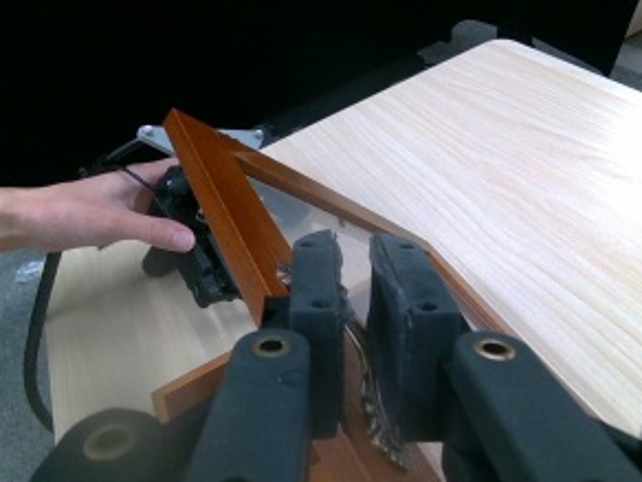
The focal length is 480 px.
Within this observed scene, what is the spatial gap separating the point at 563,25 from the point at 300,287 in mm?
1383

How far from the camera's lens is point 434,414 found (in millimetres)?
83

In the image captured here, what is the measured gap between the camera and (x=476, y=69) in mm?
567

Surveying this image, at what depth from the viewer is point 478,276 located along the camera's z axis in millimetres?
367

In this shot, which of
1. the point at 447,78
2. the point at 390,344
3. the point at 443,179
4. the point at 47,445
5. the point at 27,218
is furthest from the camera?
the point at 47,445

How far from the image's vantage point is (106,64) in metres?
0.847

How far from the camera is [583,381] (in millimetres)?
298

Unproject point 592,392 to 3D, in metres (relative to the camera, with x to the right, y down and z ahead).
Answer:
(0.166, 0.093, 0.292)

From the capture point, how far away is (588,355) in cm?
30.9

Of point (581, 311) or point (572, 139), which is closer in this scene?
point (581, 311)

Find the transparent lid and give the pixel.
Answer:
(313,216)

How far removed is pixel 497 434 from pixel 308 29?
1.069 m

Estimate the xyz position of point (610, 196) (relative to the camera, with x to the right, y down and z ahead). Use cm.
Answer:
(23.7, -3.6, 39.5)

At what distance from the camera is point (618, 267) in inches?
13.68

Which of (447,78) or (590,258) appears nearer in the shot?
(590,258)

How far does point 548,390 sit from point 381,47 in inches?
46.49

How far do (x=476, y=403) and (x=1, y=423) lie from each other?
4.740 ft

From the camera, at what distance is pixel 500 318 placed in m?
0.336
